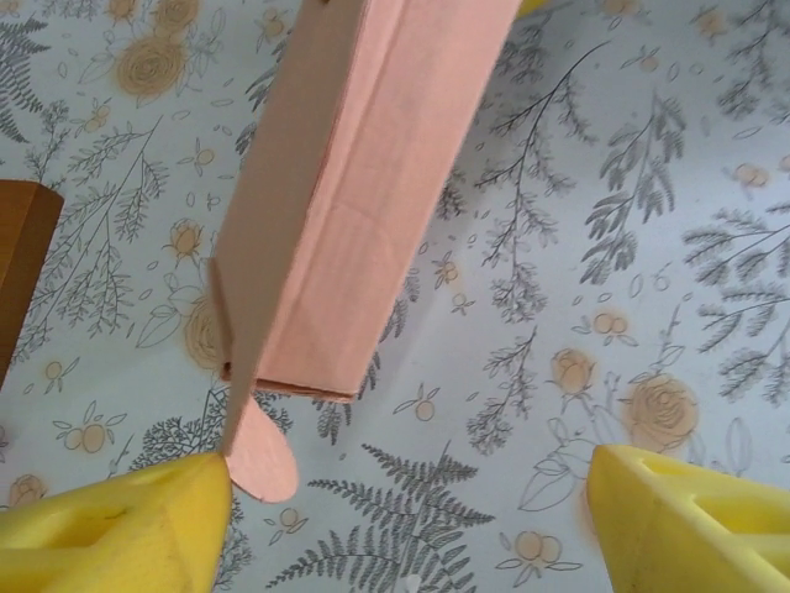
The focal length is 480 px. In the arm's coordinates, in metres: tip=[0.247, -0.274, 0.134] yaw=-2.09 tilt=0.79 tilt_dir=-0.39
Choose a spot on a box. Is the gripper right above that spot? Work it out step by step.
Box: at (358, 211)
Where the gripper would land: (442, 467)
Gap right in the picture ≈ -0.012 m
Gap up in the picture ≈ 0.061 m
Picture right, in the arm's axes = (cos(yaw), sin(yaw)) = (cos(-2.09), sin(-2.09)) = (-0.496, -0.868)
Picture up, in the arm's axes = (-sin(yaw), cos(yaw)) = (0.868, -0.496)
Move = gap right × picture right + gap up × picture up = -0.012 × (-0.496, -0.868) + 0.061 × (0.868, -0.496) = (0.059, -0.020) m
Target = tip + move = (0.247, -0.274) + (0.059, -0.020) = (0.306, -0.294) m
Length of the move = √(0.059² + (-0.020)²) = 0.062 m
Lined up (within 0.02 m)? 0.062 ≥ 0.02, so no
